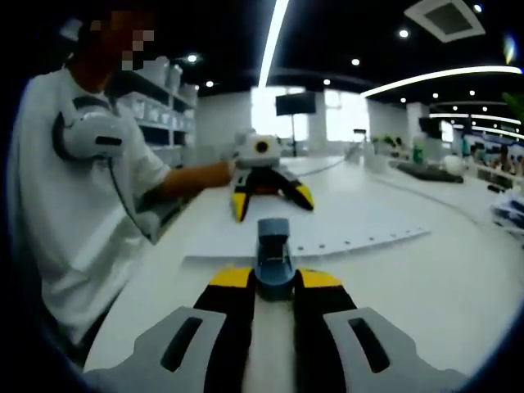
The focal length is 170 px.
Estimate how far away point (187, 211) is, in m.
0.290
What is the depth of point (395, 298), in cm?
8.5
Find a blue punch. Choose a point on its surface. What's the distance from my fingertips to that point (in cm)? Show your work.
Where the fingertips would meet: pixel (285, 262), depth ≈ 12.8 cm
Blue punch: pixel (275, 269), depth ≈ 10.8 cm
Forward = object depth − fingertip depth = 10.8 − 12.8 = -2.0 cm
Right of the fingertips ≈ -0.9 cm
Down from the fingertips ≈ -0.3 cm
Straight-line distance = √(forward² + right² + down²) = √((-2.0)² + (-0.9)² + (-0.3)²) = 2.2 cm
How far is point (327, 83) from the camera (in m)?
3.979
